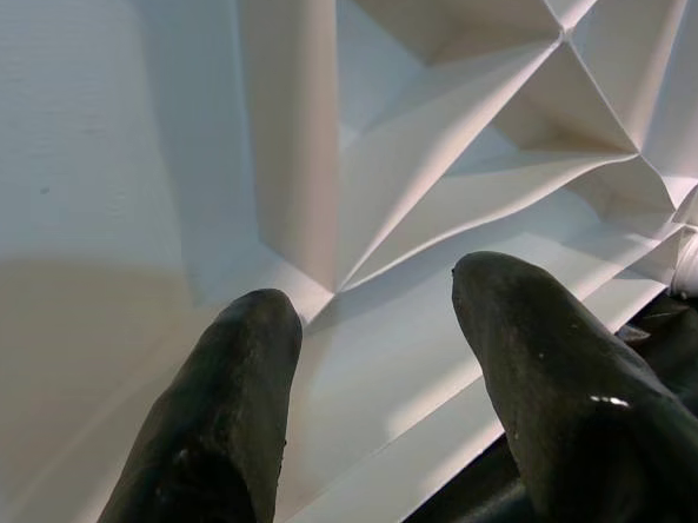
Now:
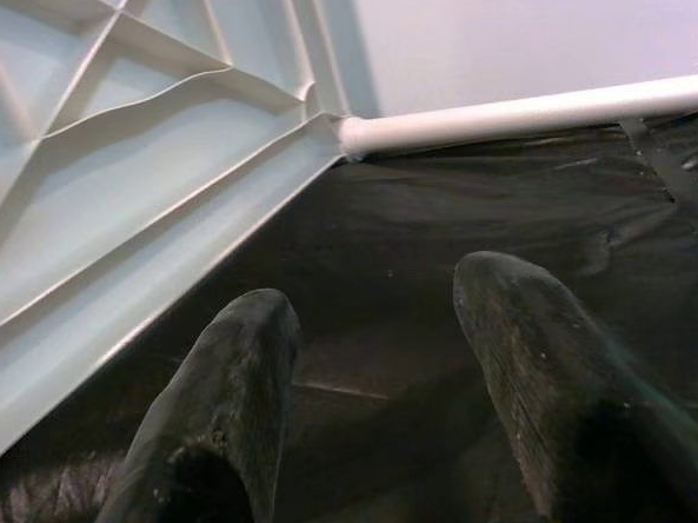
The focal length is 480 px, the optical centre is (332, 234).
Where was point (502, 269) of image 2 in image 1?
on the gripper
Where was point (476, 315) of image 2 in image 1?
on the gripper
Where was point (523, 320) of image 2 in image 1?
on the gripper
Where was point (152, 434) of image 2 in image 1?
on the gripper
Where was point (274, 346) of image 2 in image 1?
on the gripper
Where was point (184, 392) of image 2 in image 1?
on the gripper
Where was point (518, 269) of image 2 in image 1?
on the gripper
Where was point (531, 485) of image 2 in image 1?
on the gripper
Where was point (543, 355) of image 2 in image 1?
on the gripper
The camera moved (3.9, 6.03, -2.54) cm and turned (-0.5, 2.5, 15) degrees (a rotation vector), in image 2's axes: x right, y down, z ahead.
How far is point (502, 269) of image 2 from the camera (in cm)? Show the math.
Same point in image 1: it moves with the camera, so can't triangulate
Depth: about 8.3 cm
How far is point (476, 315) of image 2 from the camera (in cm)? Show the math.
Same point in image 1: it moves with the camera, so can't triangulate
Depth: about 8.6 cm
